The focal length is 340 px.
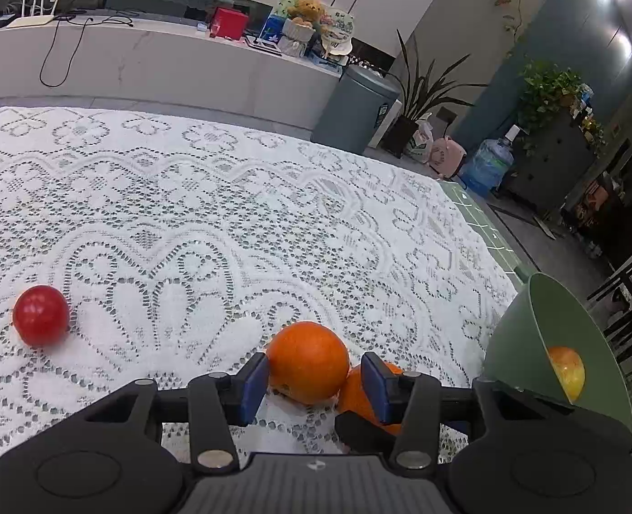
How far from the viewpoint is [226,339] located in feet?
0.611

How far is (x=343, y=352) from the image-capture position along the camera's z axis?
162 millimetres

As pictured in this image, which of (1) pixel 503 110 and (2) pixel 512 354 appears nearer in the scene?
(2) pixel 512 354

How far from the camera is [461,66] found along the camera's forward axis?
176.1 cm

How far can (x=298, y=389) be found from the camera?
0.156 m

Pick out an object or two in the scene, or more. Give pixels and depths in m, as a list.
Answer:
- small red fruit (41,314): 0.120 m
- green bowl (517,340): 0.208 m
- apple (566,372): 0.236 m

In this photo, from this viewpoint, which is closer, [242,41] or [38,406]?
[38,406]

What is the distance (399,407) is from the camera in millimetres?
99

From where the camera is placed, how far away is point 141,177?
24.7cm

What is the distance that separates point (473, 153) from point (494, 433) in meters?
2.648

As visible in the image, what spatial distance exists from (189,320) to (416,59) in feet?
6.465

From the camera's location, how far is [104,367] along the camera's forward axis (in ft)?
0.461

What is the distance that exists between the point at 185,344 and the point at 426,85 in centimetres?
190.9

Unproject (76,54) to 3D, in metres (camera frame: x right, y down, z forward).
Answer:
(-0.905, -0.795, 0.870)

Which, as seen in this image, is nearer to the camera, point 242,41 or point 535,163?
point 242,41

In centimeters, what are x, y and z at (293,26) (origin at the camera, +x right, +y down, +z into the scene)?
(-10.1, -104.4, 126.4)

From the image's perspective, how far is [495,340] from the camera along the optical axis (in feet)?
0.806

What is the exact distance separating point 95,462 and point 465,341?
300 millimetres
